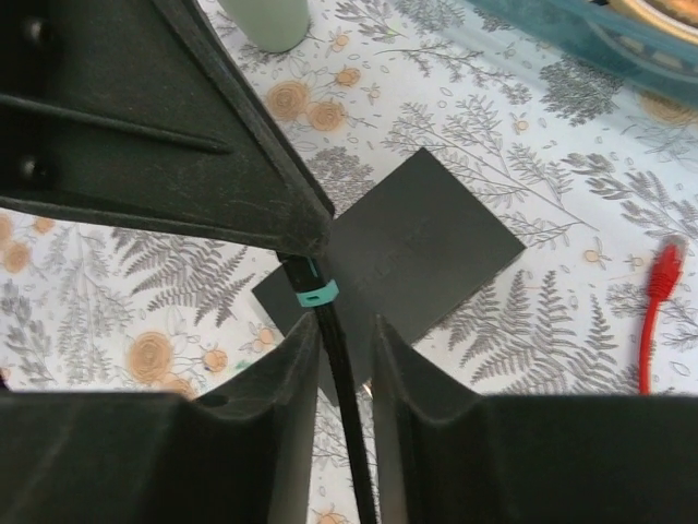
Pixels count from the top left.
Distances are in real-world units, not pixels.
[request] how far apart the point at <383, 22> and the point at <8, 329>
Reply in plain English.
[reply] The distance from the point at <383, 22> to the point at <8, 329> is 42.0 cm.
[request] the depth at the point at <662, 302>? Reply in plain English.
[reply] In camera coordinates, the point at <662, 302> has a depth of 26.6 cm.
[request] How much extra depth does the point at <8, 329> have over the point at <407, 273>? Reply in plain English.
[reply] The difference in camera distance, the point at <8, 329> minus the point at <407, 273>, is 9.0 cm.
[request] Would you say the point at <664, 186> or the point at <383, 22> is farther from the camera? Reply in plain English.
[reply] Between the point at <664, 186> and the point at <383, 22>, the more distant from the lens is the point at <383, 22>.
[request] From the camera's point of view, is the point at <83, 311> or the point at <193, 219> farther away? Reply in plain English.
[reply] Between the point at <193, 219> and the point at <83, 311>, the more distant from the lens is the point at <83, 311>.
